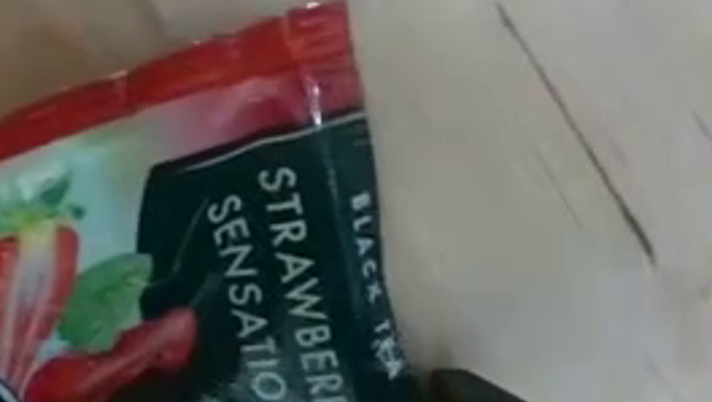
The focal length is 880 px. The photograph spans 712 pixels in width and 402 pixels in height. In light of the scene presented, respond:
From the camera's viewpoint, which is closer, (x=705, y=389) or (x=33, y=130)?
(x=33, y=130)

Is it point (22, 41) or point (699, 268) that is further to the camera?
point (699, 268)

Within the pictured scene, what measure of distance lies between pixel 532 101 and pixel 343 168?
0.019 meters

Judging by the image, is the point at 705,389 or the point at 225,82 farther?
the point at 705,389

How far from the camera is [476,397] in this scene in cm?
9.6

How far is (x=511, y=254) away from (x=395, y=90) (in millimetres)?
23

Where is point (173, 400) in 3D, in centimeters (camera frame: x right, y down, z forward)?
(-2.0, 2.2, 9.2)

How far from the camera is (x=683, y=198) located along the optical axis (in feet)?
0.318

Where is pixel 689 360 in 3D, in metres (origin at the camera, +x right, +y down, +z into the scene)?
(0.037, 0.018, 0.106)

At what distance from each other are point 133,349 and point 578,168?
1.94 inches

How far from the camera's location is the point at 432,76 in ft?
0.283

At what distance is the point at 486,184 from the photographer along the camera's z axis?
92 mm

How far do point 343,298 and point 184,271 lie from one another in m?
0.017

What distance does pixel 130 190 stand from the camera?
84 mm

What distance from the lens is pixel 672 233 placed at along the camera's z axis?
9.8cm

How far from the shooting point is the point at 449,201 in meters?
0.092

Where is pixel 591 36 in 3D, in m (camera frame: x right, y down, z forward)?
(0.022, -0.015, 0.088)

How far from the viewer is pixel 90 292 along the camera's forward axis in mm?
87

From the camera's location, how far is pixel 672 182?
0.096 m
